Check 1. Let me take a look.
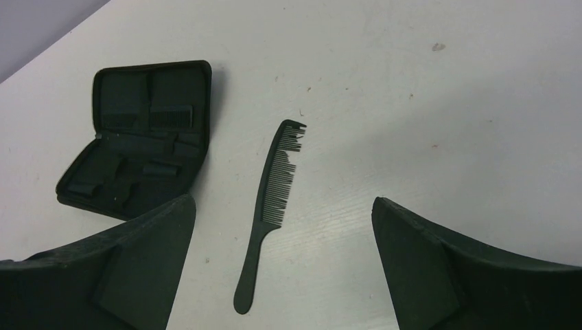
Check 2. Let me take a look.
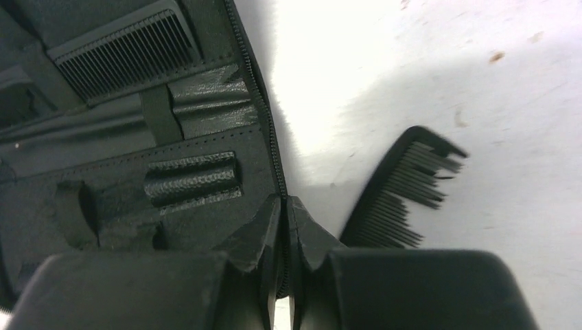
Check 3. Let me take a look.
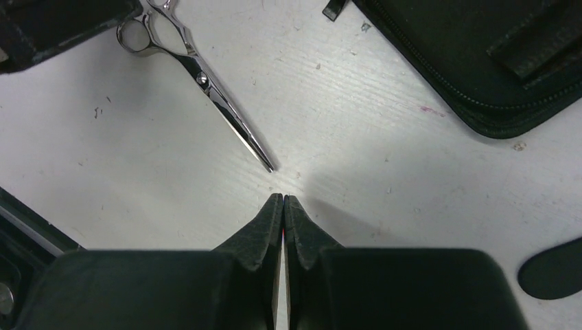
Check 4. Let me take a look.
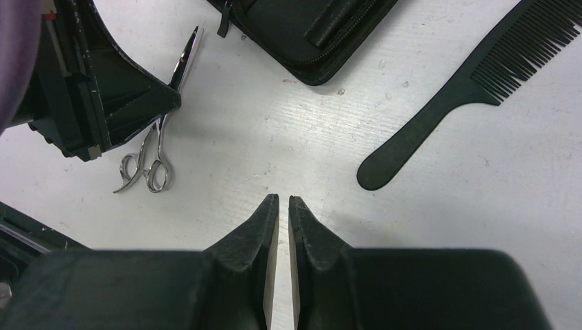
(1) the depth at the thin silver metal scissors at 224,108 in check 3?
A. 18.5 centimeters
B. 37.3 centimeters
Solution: A. 18.5 centimeters
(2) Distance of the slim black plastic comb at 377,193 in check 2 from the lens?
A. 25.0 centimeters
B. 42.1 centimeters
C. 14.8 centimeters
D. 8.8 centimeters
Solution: C. 14.8 centimeters
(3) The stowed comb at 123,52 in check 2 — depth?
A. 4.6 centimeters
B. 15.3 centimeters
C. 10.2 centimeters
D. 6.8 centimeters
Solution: B. 15.3 centimeters
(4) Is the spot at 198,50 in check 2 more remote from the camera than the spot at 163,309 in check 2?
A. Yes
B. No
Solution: A. Yes
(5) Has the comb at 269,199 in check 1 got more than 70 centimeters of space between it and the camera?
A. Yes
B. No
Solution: B. No
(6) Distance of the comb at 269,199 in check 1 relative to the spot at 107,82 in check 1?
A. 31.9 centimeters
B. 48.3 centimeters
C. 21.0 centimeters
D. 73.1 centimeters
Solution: A. 31.9 centimeters
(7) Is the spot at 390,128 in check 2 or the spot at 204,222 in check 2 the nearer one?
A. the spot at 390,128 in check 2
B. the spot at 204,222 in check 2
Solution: A. the spot at 390,128 in check 2
